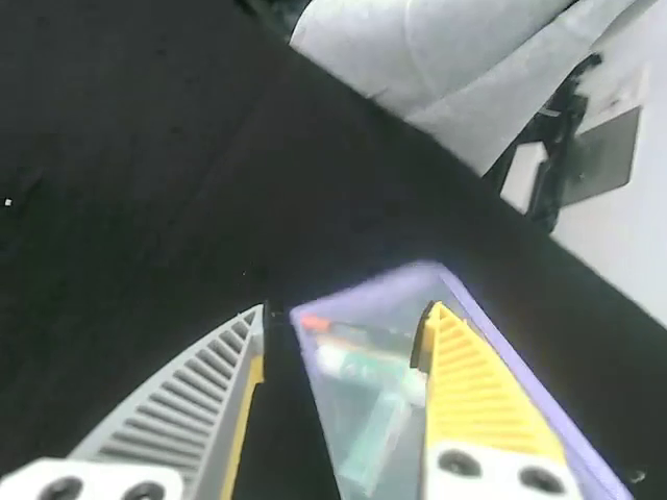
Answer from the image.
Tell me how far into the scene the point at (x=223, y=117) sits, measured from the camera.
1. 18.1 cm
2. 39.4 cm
2. 39.4 cm
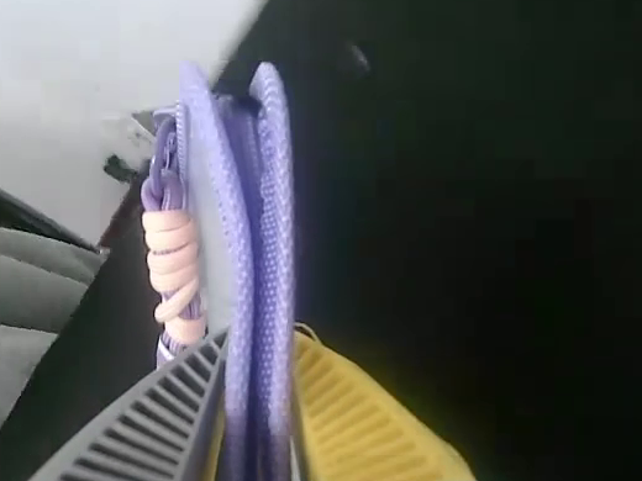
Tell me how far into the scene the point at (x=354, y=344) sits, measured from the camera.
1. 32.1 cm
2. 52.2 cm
1. 32.1 cm
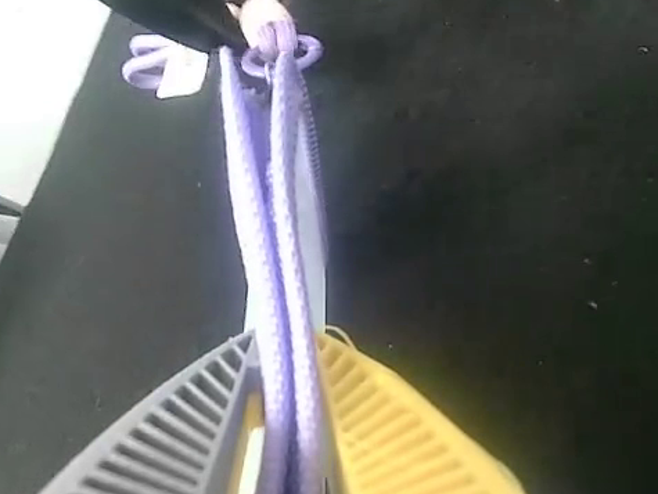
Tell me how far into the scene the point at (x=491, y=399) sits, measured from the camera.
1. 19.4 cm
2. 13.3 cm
1. 19.4 cm
